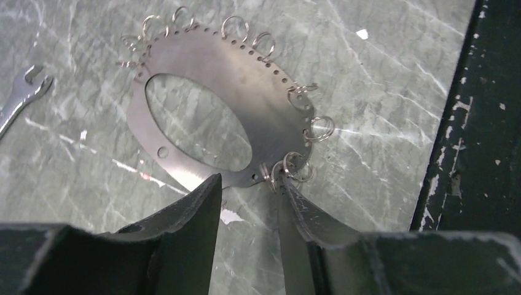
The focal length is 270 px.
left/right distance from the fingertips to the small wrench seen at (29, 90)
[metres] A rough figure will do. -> left: 0.20 m
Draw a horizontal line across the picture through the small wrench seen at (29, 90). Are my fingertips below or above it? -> below
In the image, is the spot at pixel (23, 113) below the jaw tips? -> no
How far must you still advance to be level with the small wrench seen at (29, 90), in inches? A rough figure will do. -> about 4 in
